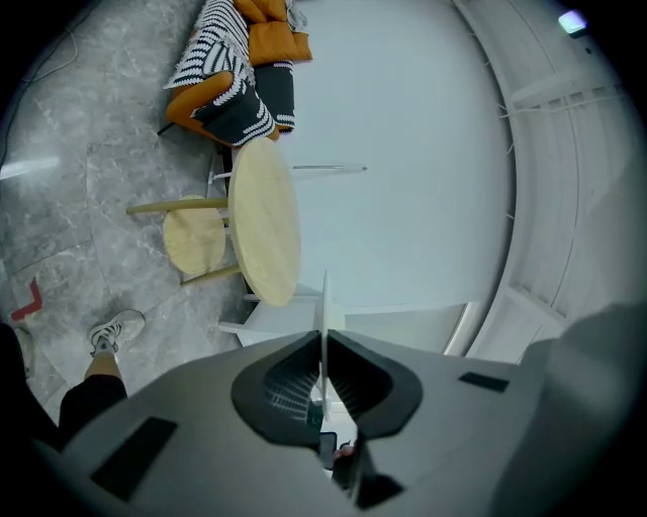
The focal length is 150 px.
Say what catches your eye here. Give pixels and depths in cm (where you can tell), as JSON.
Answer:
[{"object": "stool", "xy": [194, 236], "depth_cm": 55.7}, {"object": "plate", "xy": [325, 318]}, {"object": "table", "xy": [266, 222], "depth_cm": 39.0}]

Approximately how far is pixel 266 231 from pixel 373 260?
0.948 meters

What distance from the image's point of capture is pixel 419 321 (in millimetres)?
1399

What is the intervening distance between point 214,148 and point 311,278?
129.8 centimetres

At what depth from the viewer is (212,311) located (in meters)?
0.909

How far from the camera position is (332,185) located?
1007 millimetres

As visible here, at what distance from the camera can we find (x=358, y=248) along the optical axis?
1.142 metres

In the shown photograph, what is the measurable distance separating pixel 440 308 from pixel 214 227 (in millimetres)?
1945

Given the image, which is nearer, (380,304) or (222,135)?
(222,135)

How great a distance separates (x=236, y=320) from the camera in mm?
1147

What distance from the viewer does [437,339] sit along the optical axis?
1508 mm

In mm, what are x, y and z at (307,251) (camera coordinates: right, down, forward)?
(-122, -48, 1180)

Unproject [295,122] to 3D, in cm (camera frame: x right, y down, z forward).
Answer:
(-19.9, -97.4, 87.1)

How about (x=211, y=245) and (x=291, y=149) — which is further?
(x=291, y=149)

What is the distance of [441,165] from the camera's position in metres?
0.871

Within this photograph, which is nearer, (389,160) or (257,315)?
(389,160)

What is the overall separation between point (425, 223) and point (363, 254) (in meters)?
0.544

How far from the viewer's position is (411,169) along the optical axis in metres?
0.915
